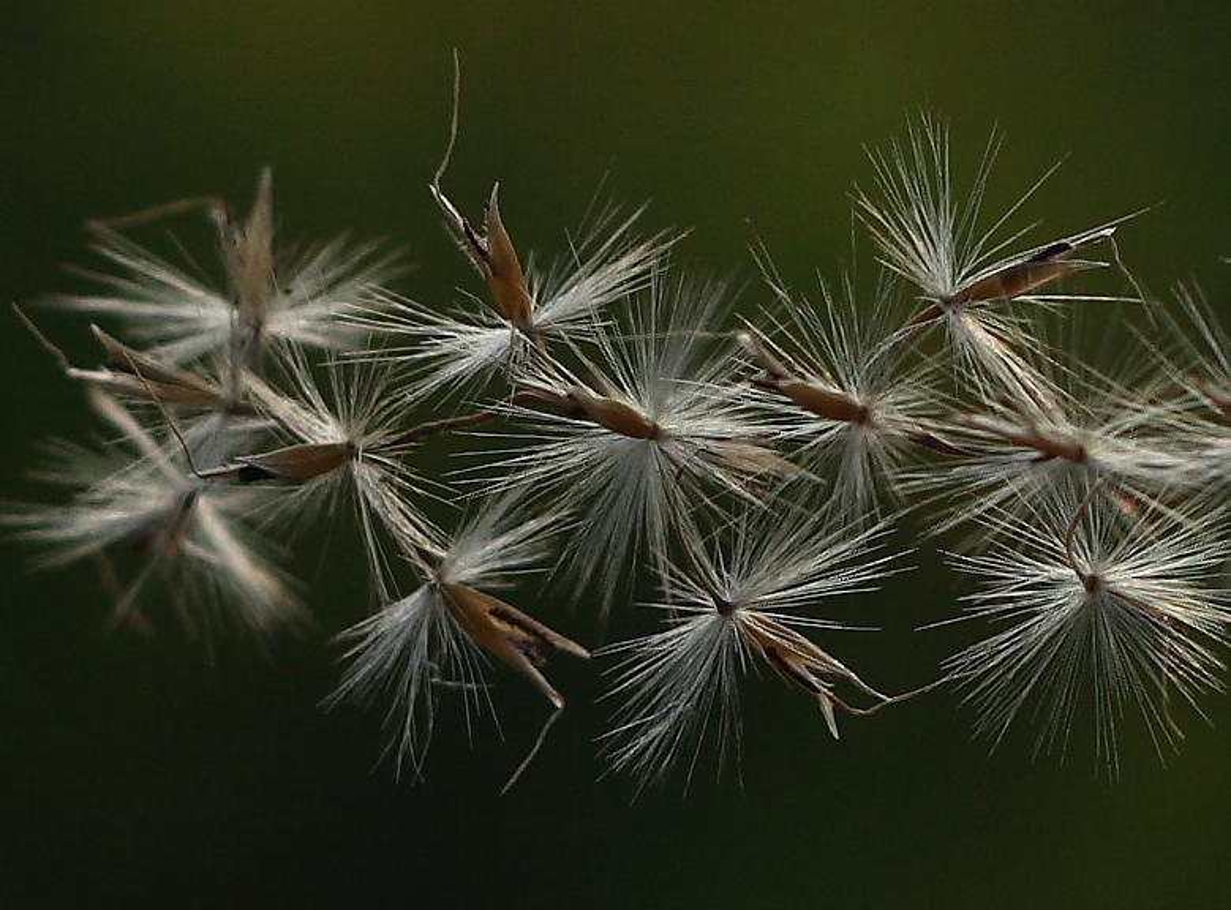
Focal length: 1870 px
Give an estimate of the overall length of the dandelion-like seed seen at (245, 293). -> About 1.2 centimetres.
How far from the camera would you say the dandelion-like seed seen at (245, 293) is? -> About 6.2 centimetres.
